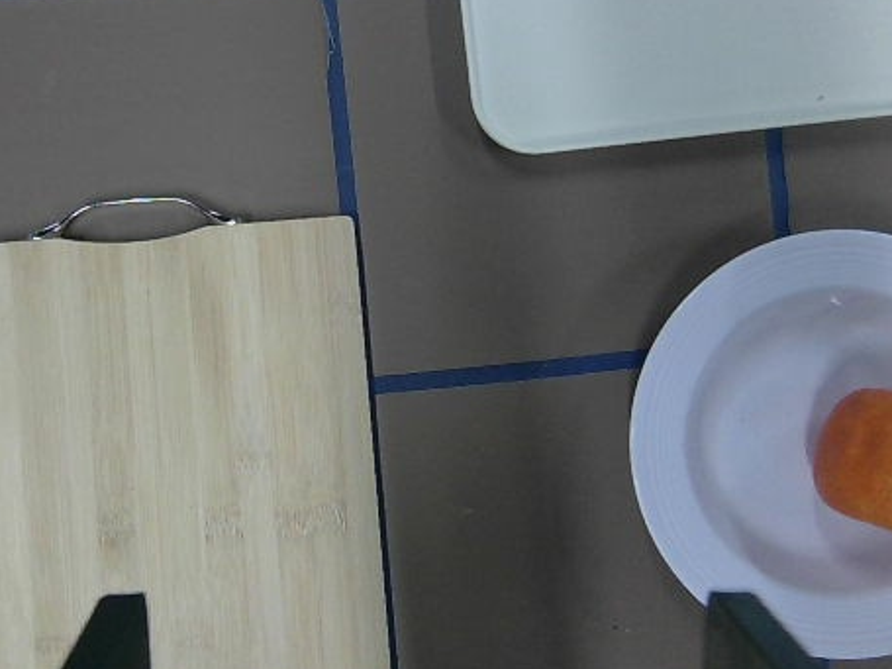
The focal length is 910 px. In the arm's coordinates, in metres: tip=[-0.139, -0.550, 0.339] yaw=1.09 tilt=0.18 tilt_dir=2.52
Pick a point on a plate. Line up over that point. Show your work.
Plate: at (824, 314)
Where the gripper would land: (363, 434)
Error right in the picture: about 0.248 m
Error up in the picture: about 0.058 m
Picture right, in the arm's axes = (cos(yaw), sin(yaw)) = (cos(1.09), sin(1.09)) = (0.462, 0.887)
Picture up, in the arm's axes = (-sin(yaw), cos(yaw)) = (-0.887, 0.462)
Move = error right * picture right + error up * picture up = 0.248 * (0.462, 0.887) + 0.058 * (-0.887, 0.462) = (0.063, 0.247) m
Goal = tip + move = (-0.139, -0.550) + (0.063, 0.247) = (-0.076, -0.303) m
Distance to move = sqrt(0.063^2 + 0.247^2) = 0.255 m
Already lined up (within 0.02 m)? 0.255 >= 0.02, so no
